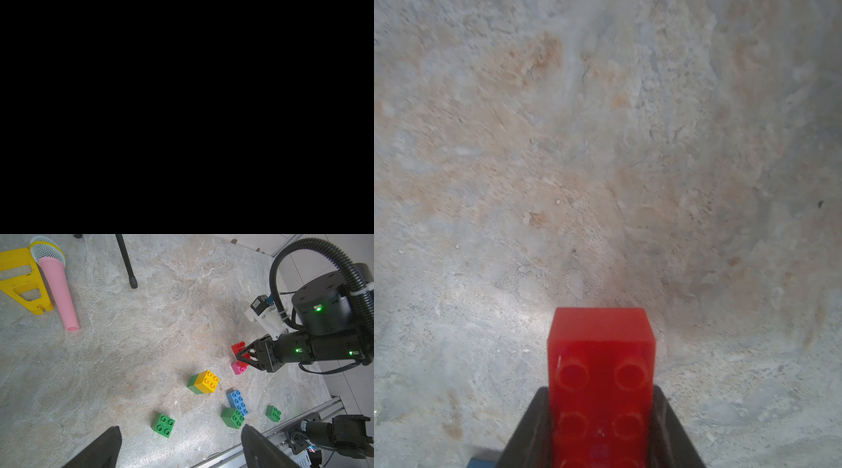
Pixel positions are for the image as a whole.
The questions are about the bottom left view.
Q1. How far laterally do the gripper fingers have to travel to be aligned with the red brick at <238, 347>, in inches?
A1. right: 6.4 inches

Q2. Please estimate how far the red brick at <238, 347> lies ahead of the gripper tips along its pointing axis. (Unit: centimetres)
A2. 28.1 centimetres

